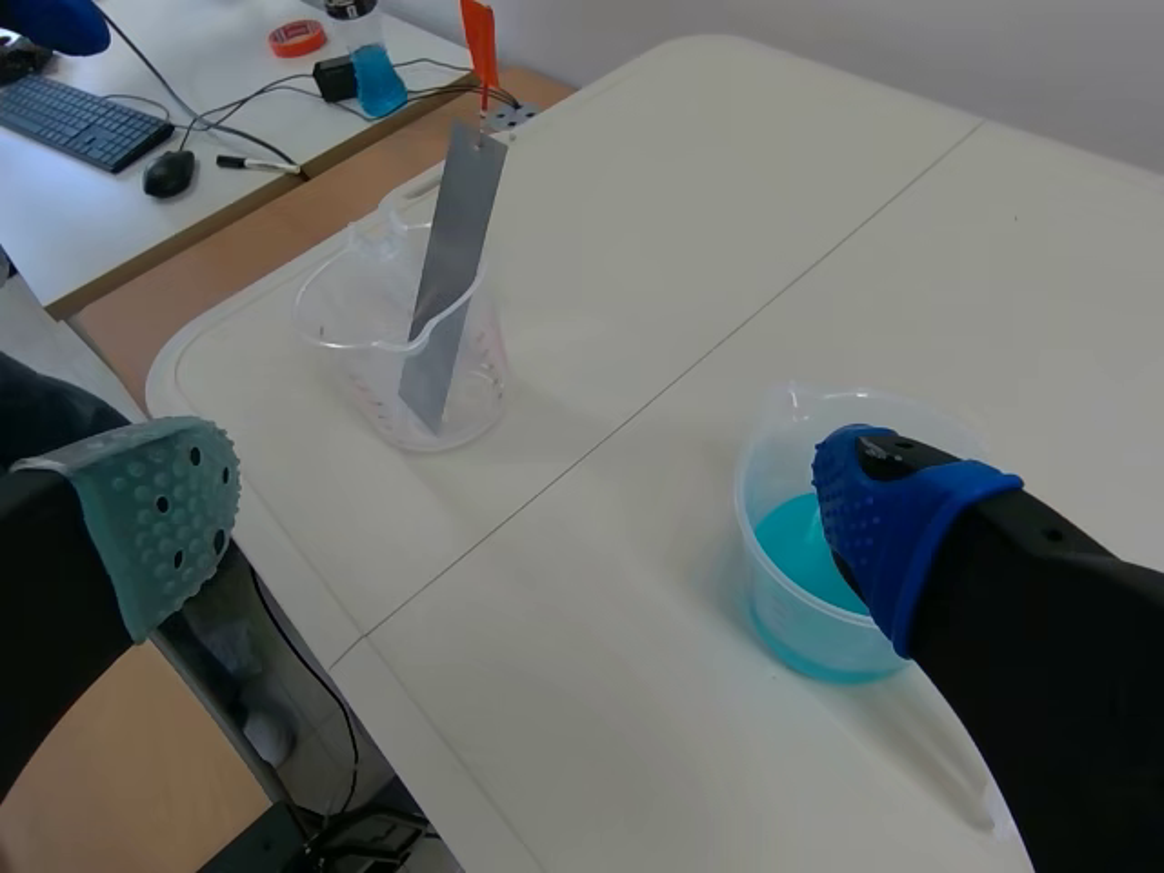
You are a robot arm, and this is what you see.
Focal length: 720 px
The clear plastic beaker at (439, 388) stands 9.1 centimetres high.
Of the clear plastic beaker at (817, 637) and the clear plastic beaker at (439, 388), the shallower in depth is the clear plastic beaker at (817, 637).
